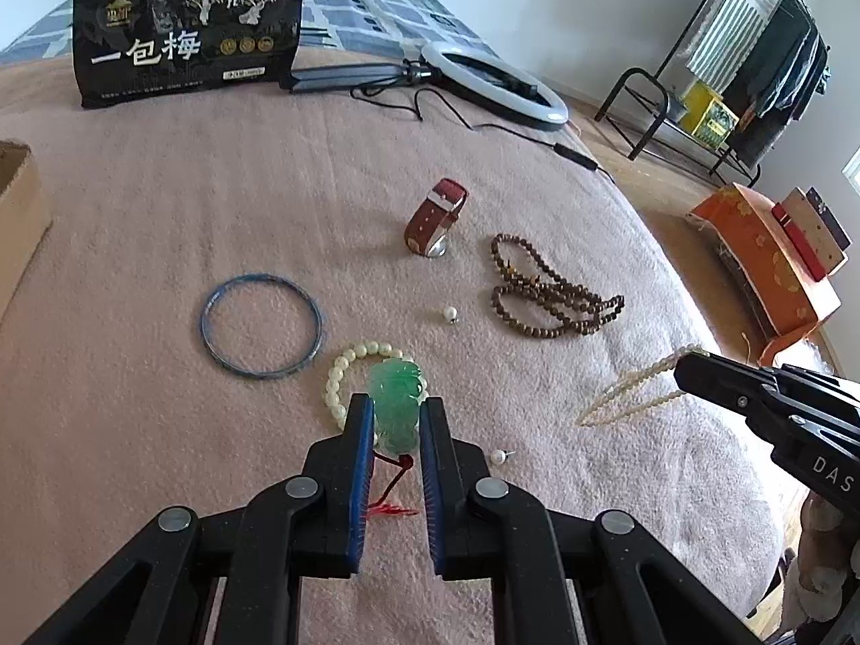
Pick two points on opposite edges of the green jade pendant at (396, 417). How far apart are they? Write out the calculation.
Actual size ~ 2.9 cm
Opposite edges: (396, 358), (396, 455)
Size in pixels = 455 - 358 = 97 px
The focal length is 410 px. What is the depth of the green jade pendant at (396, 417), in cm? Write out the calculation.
Depth = focal length * actual size / size in pixels = 410 * 2.9 / 97 = 12.3 cm
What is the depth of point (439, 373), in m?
0.246
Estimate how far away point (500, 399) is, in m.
0.247
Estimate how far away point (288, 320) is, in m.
0.234
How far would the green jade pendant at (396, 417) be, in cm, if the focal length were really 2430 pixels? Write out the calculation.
Depth = focal length * actual size / size in pixels = 2430 * 2.9 / 97 = 72.6 cm
